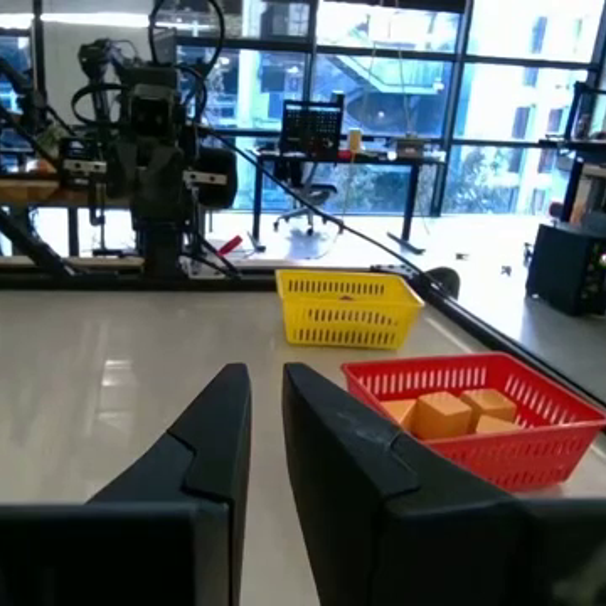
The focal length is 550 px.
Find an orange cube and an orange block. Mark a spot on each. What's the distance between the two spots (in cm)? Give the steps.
Orange cube: pixel (406, 406), depth ≈ 41.3 cm
Orange block: pixel (443, 413), depth ≈ 40.0 cm
Offset in the image plane ≈ 2.3 cm
Depth offset = 41.3 − 40.0 = 1.3 cm
Distance = √(offset in the image plane² + depth offset²) = √(2.3² + 1.3²) = 2.6 cm
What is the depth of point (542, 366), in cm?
53.2
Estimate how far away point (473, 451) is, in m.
0.333
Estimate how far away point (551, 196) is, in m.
4.450
